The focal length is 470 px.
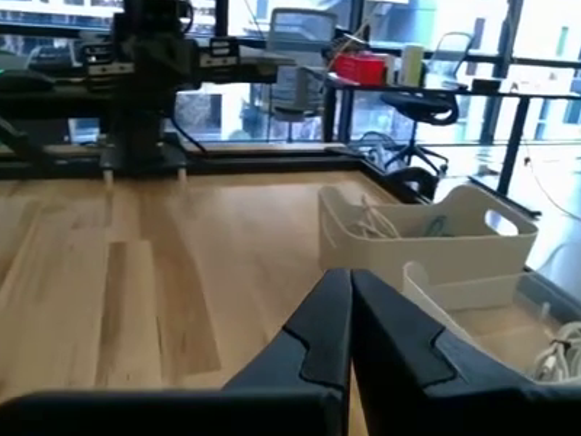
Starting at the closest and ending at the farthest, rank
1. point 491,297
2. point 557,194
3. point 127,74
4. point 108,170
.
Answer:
point 491,297
point 127,74
point 108,170
point 557,194

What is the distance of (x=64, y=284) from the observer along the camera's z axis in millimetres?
449

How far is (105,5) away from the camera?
124.40 inches

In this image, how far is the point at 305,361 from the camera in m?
0.064

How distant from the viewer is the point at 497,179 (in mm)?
3570

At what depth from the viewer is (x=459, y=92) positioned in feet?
8.465

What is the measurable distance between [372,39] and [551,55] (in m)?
1.986

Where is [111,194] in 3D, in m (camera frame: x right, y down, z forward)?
(-0.247, -0.034, 0.661)

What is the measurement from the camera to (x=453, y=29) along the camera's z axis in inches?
152.60

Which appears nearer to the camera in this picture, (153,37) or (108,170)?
(153,37)

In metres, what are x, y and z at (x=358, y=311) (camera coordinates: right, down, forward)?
(0.012, 0.017, 0.085)

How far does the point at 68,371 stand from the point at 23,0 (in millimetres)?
3442

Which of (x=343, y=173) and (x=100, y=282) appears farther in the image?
(x=343, y=173)

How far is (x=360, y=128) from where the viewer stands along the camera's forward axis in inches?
143.70

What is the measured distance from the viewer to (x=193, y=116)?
3340mm

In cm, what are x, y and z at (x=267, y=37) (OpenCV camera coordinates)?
(-15.1, -123.9, 319.4)

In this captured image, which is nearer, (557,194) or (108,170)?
(108,170)

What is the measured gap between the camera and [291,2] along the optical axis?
342.3cm

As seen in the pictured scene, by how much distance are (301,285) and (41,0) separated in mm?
3382

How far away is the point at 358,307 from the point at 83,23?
363.0cm

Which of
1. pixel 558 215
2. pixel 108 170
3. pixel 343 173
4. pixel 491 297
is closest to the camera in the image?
pixel 491 297

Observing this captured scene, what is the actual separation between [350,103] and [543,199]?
1.556m

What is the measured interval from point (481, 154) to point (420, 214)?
393.7 cm
